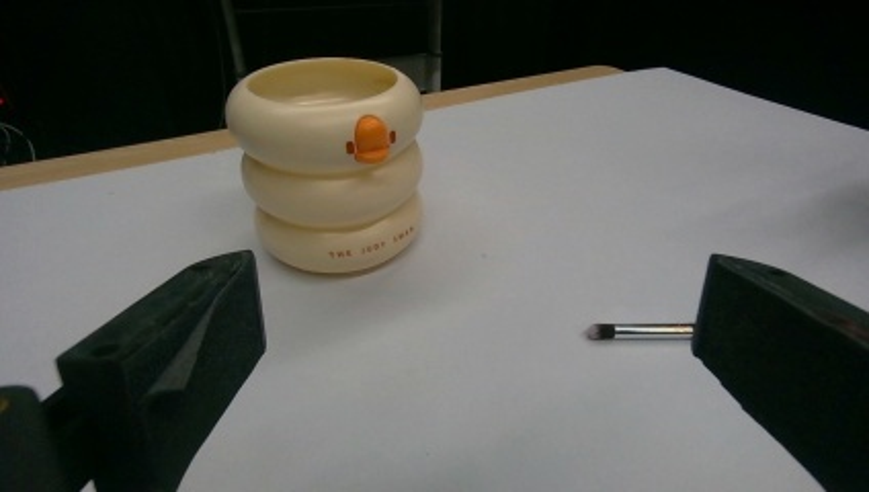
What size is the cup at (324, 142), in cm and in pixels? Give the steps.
Actual span ≈ 12.8 cm
Edges: (324, 58), (324, 273)
Span in pixels = 273 − 58 = 215 px
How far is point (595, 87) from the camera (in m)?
0.55
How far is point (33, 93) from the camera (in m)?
1.38
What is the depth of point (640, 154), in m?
0.40
